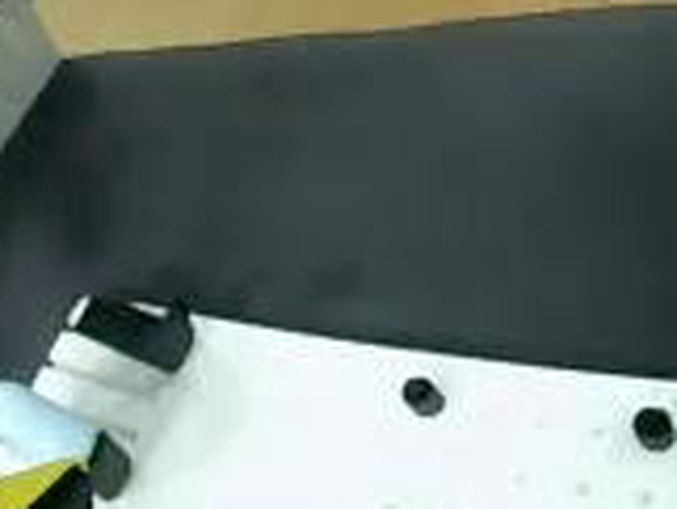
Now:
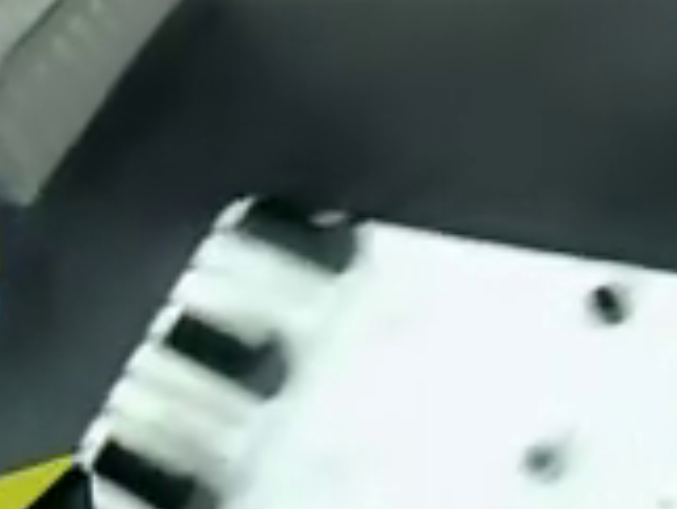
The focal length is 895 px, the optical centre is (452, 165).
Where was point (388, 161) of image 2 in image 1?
[223, 250]
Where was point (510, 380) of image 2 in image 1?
[329, 474]
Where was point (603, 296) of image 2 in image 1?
[420, 387]
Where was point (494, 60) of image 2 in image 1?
[325, 139]
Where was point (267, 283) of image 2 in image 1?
[107, 382]
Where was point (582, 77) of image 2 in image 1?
[409, 153]
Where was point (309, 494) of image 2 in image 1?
out of view
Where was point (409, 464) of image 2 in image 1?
out of view
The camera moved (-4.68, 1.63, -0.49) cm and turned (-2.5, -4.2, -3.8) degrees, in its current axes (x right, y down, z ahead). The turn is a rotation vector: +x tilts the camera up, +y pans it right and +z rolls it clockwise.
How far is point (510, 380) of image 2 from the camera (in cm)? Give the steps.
Same point in image 1: (329, 474)
Lens distortion: too large to triangulate
Depth ≈ 30.3 cm
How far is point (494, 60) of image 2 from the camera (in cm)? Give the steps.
Same point in image 1: (325, 139)
Lens distortion: small
Without the rotation = (325, 139) rotated by (2.5, 4.2, 3.8) degrees = (394, 94)
Parallax in x = 394 - 494 = -100 px
Pixels from centre = 394 - 452 = -58 px
Depth = (focal length × move right - pixels from centre × move ahead) / parallax = (895 × (-4.68) - (-58) × (-0.49)) / (-100) = (-4188.6 - 28.42) / (-100) = -4217.02 / (-100) = 42.2 cm
